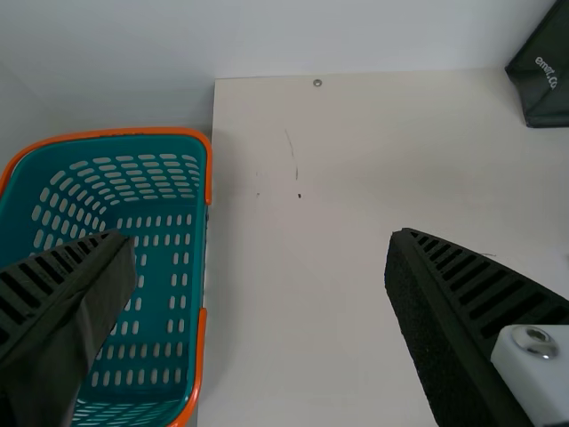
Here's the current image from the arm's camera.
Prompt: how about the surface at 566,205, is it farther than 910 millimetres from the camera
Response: no

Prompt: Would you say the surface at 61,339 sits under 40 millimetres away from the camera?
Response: no

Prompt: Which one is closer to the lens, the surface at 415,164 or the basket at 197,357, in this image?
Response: Of the surface at 415,164 and the basket at 197,357, the shallower in depth is the basket at 197,357.

